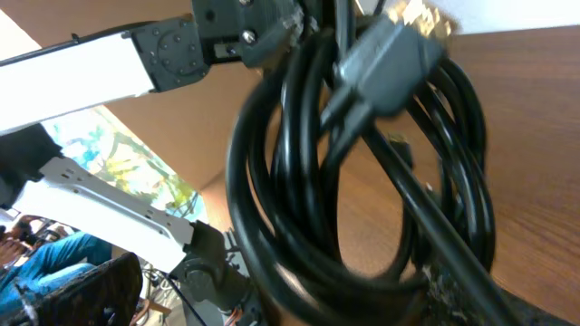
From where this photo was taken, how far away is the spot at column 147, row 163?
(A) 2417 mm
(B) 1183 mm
(A) 2417 mm

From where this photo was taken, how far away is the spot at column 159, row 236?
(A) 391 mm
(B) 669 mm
(A) 391 mm

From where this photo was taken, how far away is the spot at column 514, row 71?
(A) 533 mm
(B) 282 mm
(A) 533 mm

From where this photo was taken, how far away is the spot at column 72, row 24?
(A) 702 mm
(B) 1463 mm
(A) 702 mm

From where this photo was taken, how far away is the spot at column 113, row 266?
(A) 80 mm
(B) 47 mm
(A) 80 mm

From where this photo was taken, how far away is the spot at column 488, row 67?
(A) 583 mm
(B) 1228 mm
(A) 583 mm

